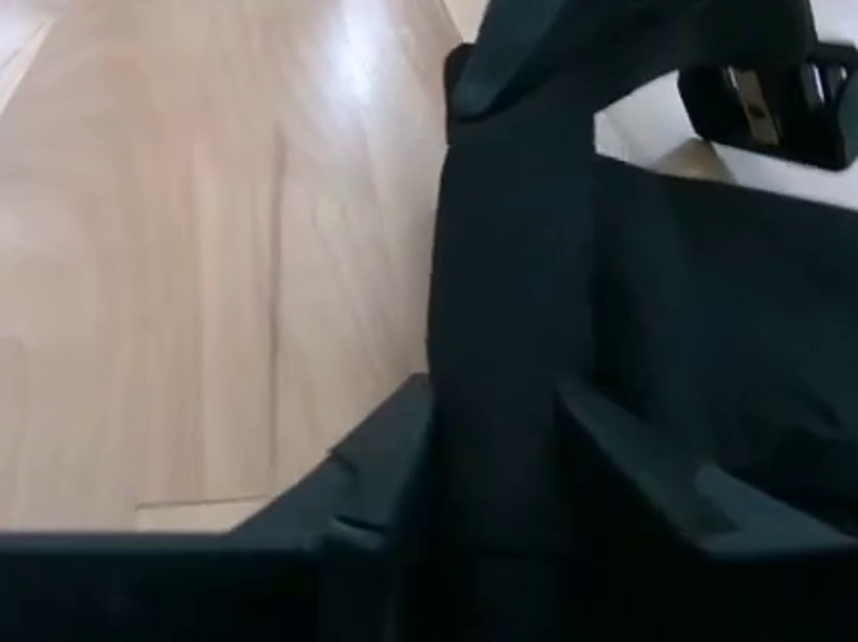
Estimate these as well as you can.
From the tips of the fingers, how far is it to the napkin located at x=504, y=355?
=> I estimate 8 millimeters.
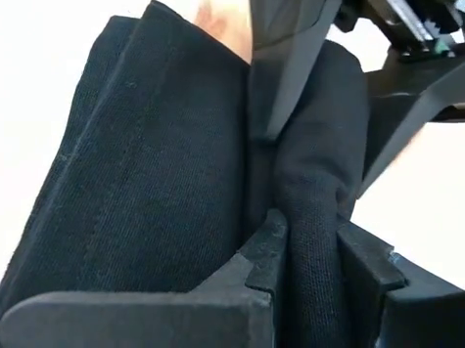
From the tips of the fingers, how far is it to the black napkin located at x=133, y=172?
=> I estimate 58 millimeters.
